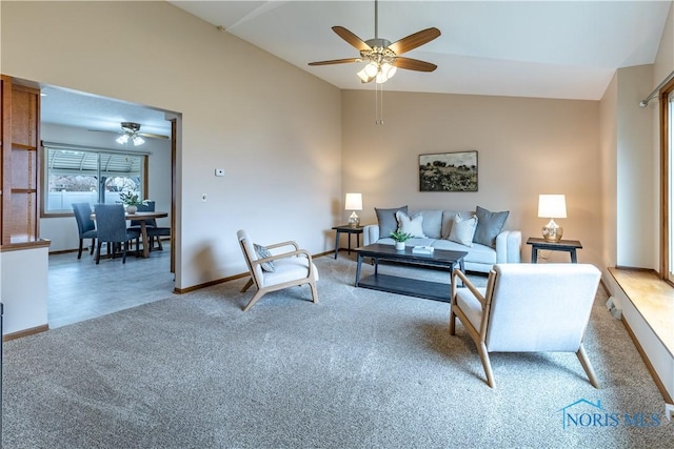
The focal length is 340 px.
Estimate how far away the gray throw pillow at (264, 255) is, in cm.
384.6
